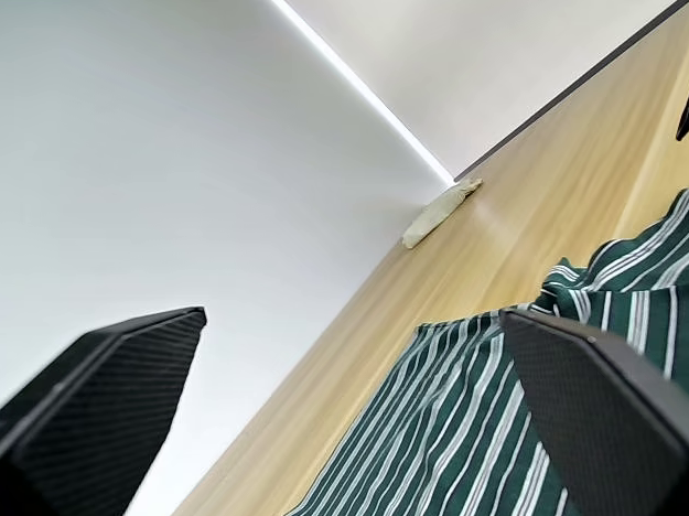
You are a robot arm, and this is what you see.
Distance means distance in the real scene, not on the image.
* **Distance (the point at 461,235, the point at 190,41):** 78.4 centimetres
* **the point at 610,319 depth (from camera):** 20.1 centimetres
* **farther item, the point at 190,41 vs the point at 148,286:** the point at 190,41
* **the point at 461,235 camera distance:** 62.9 centimetres
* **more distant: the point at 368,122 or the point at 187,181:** the point at 368,122
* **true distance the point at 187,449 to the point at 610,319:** 68.9 centimetres
